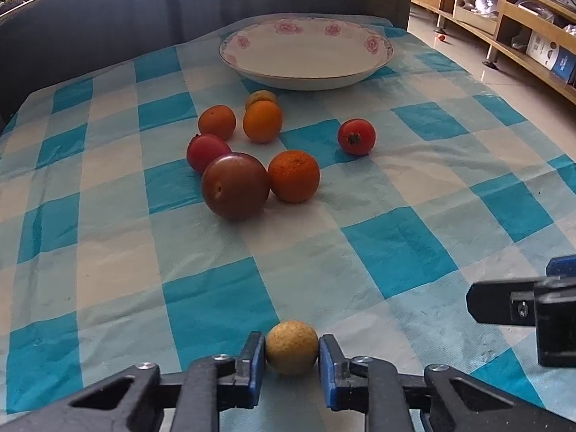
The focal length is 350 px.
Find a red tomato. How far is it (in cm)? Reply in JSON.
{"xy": [357, 136], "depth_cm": 23.8}
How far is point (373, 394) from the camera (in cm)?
8.4
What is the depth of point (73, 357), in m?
0.16
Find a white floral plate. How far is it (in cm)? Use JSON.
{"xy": [315, 53], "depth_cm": 35.1}
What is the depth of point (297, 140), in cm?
26.9
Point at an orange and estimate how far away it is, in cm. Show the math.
Position in the image: (292, 170)
Edge pixels: (289, 150), (300, 202)
Span in pixels = √((300 − 289)² + (202 − 150)²) = 53 px
Actual span ≈ 3.4 cm
Depth = focal length × actual span ÷ span in pixels = 350 × 3.4 ÷ 53 = 22.5 cm
